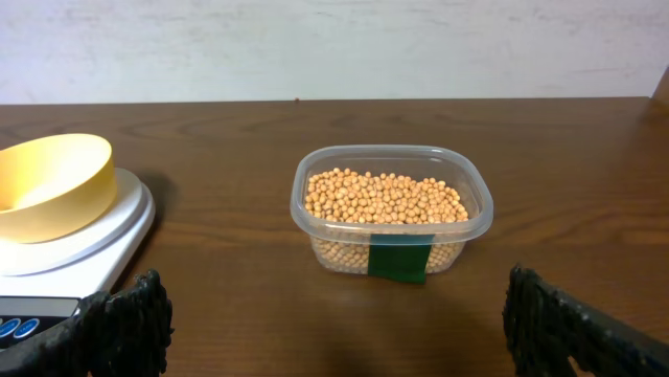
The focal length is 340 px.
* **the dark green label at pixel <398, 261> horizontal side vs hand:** Right.
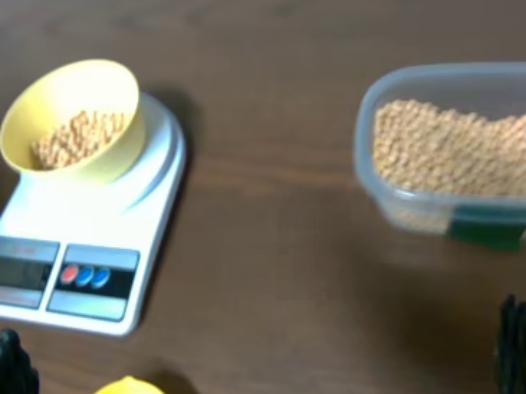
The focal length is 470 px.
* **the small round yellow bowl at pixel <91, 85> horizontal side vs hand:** Left.
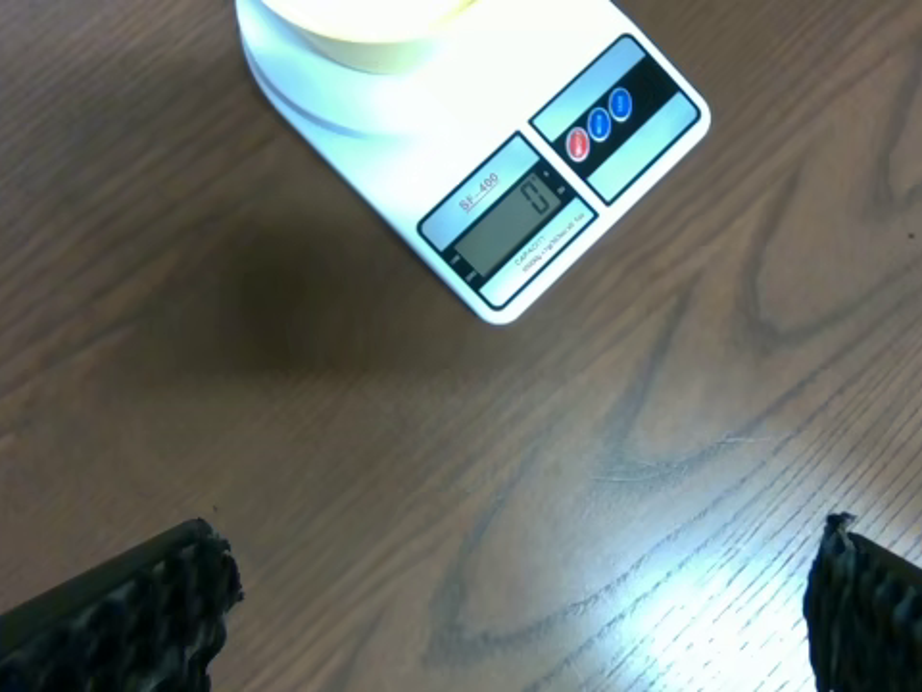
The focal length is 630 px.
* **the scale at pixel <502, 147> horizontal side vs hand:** Left.
